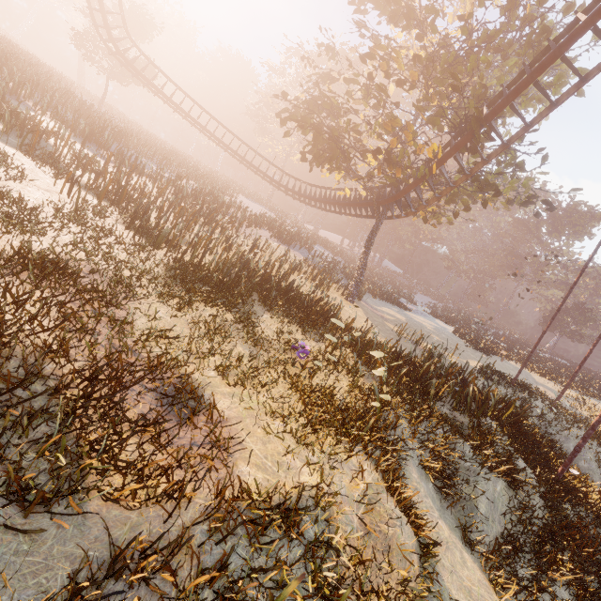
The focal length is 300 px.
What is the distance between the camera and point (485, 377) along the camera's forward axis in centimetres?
1387

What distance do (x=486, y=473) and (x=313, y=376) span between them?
16.5ft

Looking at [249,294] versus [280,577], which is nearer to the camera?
[280,577]

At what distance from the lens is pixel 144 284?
788 centimetres

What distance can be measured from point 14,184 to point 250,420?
9.55m

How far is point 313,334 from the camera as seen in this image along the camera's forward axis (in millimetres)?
12258

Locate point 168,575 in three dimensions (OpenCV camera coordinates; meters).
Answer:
(-1.32, 2.74, 3.00)

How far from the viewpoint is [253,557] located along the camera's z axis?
137 inches

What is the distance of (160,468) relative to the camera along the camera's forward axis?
3.90m

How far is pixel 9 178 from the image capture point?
27.9 ft

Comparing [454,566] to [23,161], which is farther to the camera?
[23,161]

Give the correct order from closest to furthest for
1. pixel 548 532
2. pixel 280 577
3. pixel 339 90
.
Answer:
pixel 280 577, pixel 548 532, pixel 339 90

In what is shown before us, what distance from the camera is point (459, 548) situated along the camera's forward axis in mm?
6125

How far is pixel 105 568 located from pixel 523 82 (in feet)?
55.8

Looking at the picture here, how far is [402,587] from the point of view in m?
4.32

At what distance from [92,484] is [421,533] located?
16.4 feet

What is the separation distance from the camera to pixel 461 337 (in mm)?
28672

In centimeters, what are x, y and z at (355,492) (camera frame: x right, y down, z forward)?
(95, 332, 519)

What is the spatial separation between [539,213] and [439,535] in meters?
20.6

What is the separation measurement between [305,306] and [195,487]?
10.5 metres

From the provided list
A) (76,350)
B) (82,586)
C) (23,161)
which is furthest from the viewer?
(23,161)

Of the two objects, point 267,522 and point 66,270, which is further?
point 66,270

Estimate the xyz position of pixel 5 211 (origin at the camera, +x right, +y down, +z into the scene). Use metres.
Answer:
(-6.58, -1.98, 6.70)
